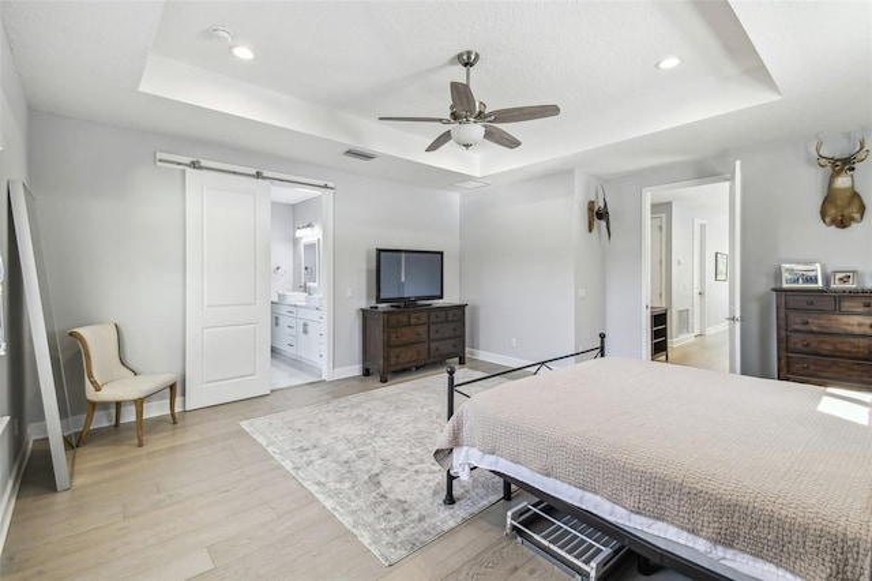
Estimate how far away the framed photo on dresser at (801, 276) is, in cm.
365.6
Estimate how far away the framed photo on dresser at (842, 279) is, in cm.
346.7
